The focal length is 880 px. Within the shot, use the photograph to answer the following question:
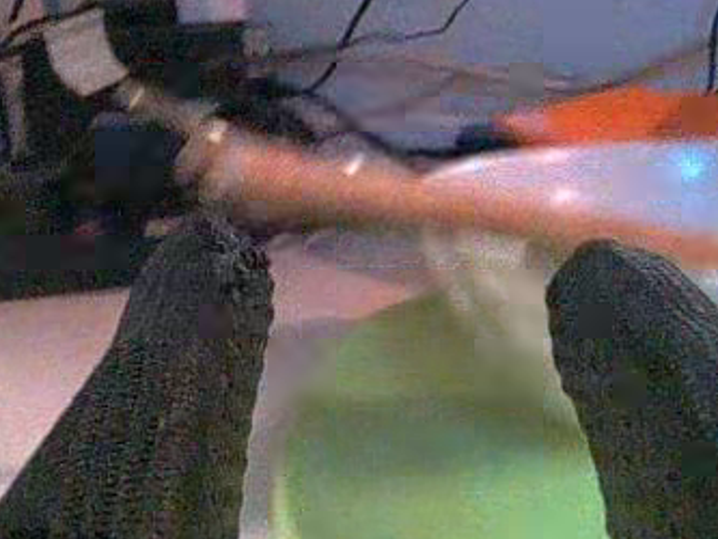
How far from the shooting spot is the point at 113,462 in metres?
0.07

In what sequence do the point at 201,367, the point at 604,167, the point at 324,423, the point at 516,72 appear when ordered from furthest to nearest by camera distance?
1. the point at 516,72
2. the point at 604,167
3. the point at 324,423
4. the point at 201,367

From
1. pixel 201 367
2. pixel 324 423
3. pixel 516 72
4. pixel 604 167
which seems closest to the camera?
pixel 201 367

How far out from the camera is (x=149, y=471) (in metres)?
0.06

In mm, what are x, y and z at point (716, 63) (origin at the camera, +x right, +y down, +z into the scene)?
(221, -127, 536)

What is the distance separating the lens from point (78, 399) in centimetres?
7.1

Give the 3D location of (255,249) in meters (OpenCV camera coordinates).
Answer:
(-0.012, -0.002, 0.101)

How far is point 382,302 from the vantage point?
356 mm

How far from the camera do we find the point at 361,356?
0.25 meters

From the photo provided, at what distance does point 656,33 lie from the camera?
546mm

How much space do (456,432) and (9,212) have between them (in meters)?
0.27

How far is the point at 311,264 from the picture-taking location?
1.357 feet

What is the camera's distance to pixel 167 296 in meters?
0.08

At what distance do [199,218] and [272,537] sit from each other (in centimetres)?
10.3

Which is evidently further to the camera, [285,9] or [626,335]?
[285,9]

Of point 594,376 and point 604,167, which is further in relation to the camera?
point 604,167

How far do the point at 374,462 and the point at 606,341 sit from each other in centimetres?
11.8

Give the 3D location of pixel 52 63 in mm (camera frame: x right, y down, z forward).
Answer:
(-191, -128, 537)

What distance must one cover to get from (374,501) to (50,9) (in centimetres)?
60.8

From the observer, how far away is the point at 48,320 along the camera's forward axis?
35.7 centimetres

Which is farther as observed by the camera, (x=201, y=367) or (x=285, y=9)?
(x=285, y=9)

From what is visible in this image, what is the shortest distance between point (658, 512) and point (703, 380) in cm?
1.2

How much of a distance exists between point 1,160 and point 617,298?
2.032 ft
